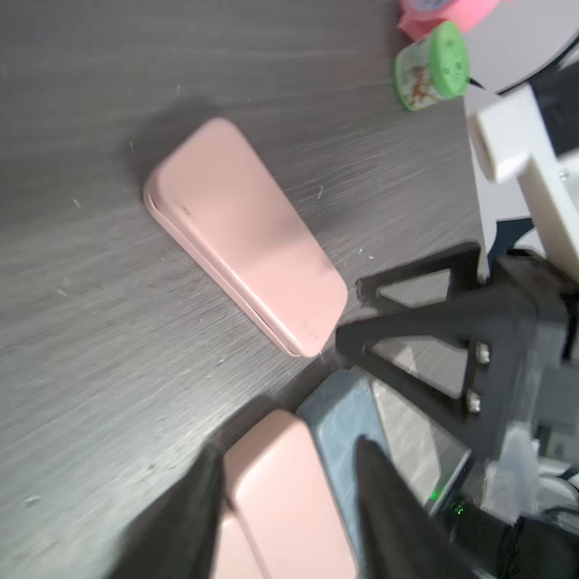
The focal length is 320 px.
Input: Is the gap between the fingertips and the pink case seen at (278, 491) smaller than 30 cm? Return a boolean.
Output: true
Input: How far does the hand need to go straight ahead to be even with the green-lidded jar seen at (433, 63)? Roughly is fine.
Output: 32 cm
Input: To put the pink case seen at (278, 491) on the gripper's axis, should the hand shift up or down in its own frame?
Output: down
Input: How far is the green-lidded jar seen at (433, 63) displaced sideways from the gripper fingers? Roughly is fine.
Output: 15 cm to the right
